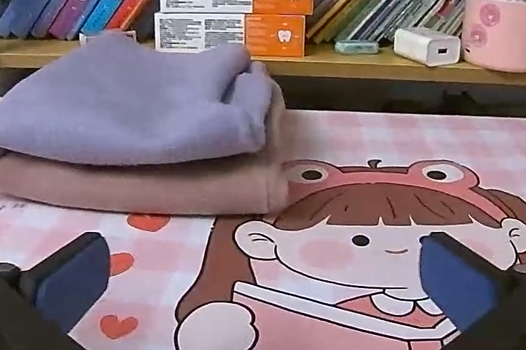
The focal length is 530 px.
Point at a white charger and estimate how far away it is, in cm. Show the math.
Location: (431, 48)
Endpoints: (394, 37), (460, 56)
Apparent size = √((460 - 394)² + (56 - 37)²) = 69 px
Physical size ≈ 6.6 cm
Depth = focal length · physical size / apparent size = 530 · 6.6 / 69 = 50.7 cm
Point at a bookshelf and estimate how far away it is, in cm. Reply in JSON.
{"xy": [8, 54], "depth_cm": 52.6}
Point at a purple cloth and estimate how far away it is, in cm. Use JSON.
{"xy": [115, 102], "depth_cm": 32.5}
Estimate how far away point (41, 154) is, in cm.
28.6
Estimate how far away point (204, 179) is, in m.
0.287
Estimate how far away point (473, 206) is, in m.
0.309
